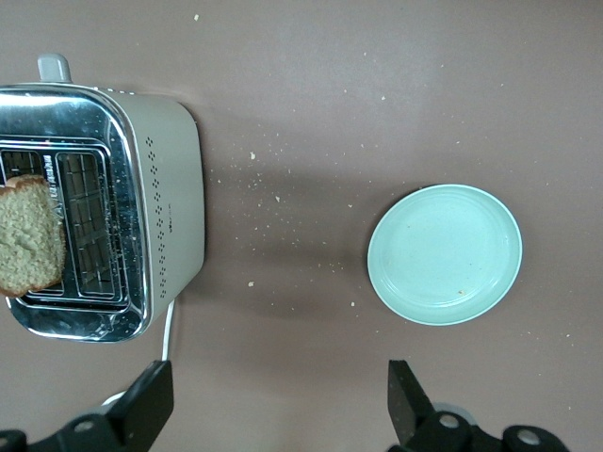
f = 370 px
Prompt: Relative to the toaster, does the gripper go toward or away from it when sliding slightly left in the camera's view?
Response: toward

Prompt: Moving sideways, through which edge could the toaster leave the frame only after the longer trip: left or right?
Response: right

